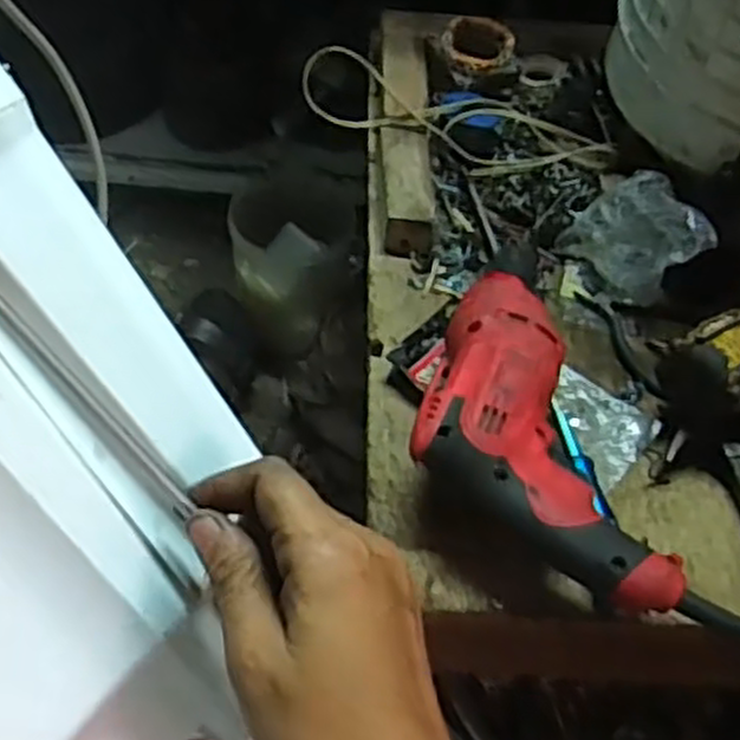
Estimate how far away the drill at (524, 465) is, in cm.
58.0
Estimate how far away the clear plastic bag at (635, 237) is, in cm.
68.4
